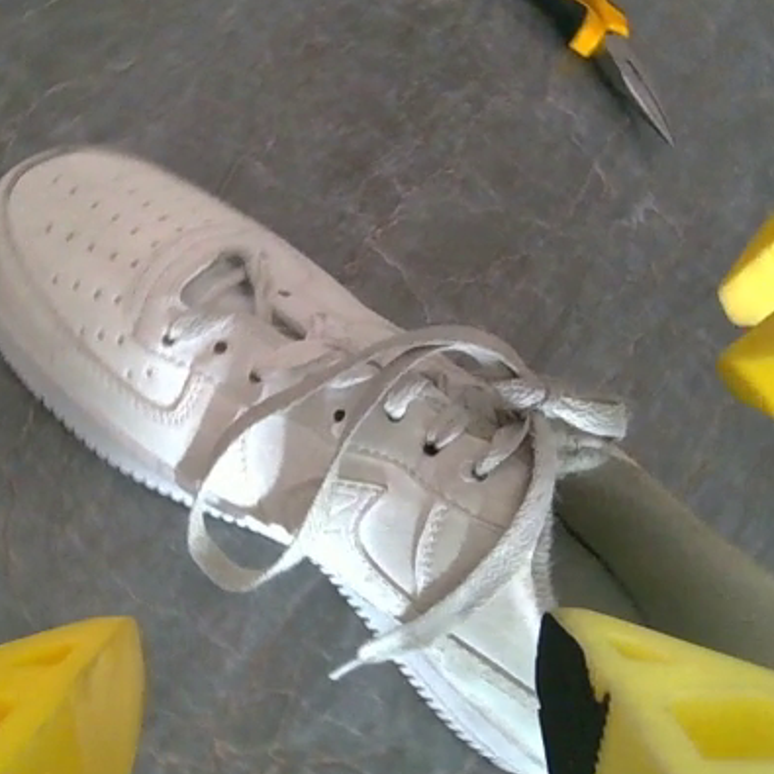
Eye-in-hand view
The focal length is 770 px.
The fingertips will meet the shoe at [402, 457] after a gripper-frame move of 16 mm to the right, 34 mm down and 96 mm forward.
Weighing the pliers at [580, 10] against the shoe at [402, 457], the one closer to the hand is the shoe.
